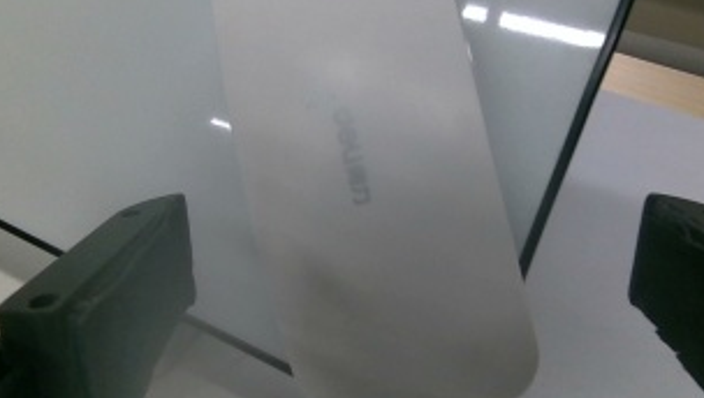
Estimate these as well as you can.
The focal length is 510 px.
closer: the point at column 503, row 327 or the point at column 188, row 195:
the point at column 503, row 327
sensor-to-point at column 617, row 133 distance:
0.297 m
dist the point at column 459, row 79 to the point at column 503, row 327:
0.057 m
